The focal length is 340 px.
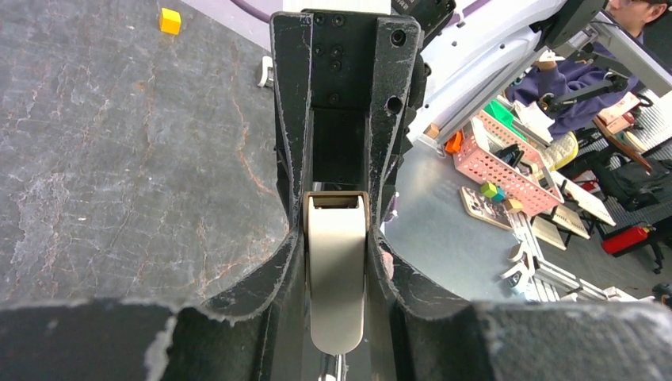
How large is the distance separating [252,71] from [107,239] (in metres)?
0.388

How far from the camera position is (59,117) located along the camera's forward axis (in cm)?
36.9

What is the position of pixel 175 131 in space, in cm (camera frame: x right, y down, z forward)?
(-21.4, -7.8, 44.1)

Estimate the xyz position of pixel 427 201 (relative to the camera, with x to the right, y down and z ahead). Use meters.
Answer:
(0.166, 0.019, 0.661)

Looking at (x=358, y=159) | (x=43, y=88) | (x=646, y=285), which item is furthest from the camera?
(x=646, y=285)

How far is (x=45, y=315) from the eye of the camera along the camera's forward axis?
0.034m

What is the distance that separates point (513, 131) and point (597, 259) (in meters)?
3.080

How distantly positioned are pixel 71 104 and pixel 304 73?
0.360 meters

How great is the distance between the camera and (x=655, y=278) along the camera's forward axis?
3794mm

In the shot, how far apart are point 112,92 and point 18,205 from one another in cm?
18.2

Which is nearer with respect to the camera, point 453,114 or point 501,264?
point 501,264

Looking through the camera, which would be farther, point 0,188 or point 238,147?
point 238,147

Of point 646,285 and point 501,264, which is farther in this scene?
point 646,285

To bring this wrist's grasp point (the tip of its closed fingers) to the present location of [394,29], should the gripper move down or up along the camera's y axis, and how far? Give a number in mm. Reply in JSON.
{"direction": "up", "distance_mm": 98}

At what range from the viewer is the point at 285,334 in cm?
7.2

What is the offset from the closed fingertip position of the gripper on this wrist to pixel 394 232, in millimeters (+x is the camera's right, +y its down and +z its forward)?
(87, 47, 407)

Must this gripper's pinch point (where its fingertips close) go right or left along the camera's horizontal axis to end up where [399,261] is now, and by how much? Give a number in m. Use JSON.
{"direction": "right", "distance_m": 0.019}

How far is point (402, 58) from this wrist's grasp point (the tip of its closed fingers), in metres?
0.094

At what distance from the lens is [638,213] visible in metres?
3.400

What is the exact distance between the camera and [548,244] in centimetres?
275.3

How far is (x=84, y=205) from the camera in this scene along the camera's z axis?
331 mm

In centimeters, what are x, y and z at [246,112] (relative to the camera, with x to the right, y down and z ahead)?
(-14.8, -12.3, 53.4)

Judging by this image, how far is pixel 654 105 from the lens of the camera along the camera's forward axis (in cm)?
336.9

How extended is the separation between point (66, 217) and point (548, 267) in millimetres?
818

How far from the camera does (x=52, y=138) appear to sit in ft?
1.152

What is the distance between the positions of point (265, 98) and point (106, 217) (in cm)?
32.0

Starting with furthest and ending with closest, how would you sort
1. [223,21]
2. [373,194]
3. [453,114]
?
[453,114] > [223,21] > [373,194]
